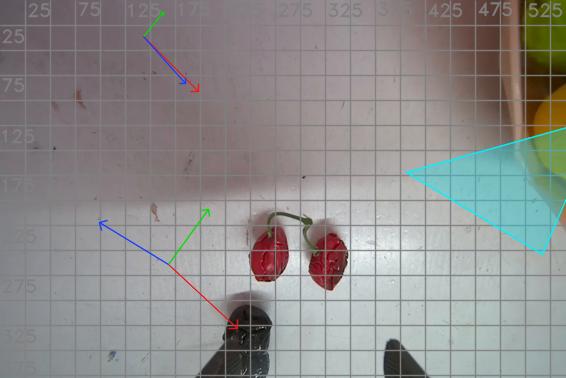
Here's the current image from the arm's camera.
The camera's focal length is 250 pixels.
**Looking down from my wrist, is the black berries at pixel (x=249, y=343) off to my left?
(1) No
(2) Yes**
2

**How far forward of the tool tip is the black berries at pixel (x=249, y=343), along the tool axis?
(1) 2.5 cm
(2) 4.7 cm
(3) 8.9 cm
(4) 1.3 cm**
2

